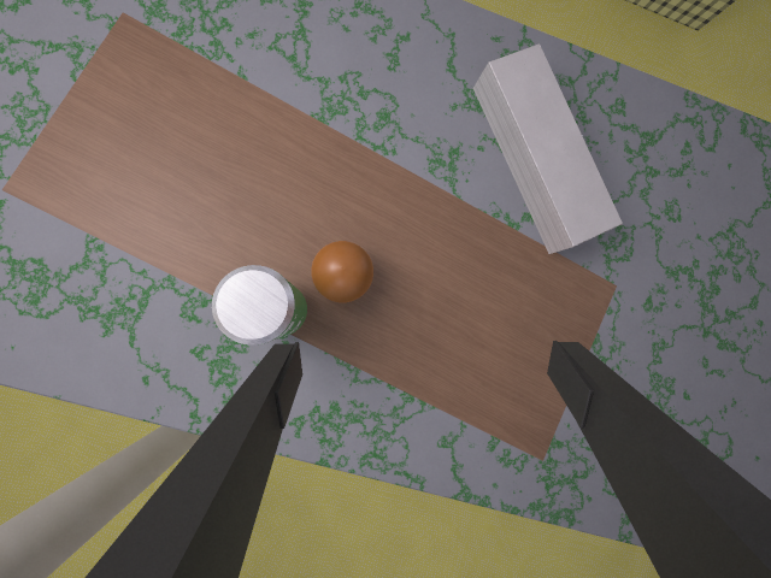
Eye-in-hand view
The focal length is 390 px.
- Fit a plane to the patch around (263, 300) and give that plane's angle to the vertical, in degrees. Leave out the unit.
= 90
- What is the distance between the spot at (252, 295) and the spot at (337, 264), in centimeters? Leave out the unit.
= 10.0
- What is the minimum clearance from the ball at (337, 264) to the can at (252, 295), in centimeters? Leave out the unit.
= 1.4
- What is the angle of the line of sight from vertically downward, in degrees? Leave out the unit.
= 9
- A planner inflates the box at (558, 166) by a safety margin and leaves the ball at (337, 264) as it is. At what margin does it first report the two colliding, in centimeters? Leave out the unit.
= 18.8
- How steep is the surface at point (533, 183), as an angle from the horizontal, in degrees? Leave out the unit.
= 90
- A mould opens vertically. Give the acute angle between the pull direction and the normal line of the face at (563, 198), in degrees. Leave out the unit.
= 0
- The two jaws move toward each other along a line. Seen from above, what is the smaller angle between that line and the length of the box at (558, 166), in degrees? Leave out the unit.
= 66
